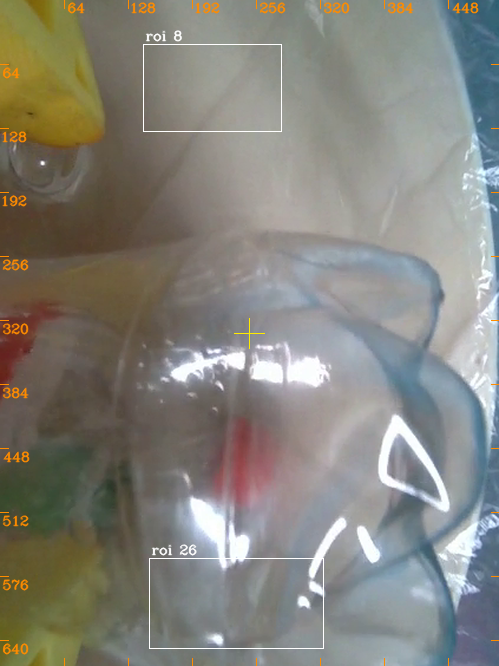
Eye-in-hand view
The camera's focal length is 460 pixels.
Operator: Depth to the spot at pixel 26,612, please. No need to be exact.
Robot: 7 cm from the camera.
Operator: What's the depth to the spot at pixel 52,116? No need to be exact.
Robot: Close to 8 cm.
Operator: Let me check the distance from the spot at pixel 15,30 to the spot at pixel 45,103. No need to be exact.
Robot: About 2 cm.
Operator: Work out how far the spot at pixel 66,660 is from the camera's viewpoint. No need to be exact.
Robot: 7 cm or so.
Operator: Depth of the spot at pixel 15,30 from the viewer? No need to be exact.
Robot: The depth is 6 cm.
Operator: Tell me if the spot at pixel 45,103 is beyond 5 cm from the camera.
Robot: Yes.
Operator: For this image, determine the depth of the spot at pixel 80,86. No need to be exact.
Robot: Roughly 8 cm.
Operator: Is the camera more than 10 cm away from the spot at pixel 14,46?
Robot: No.
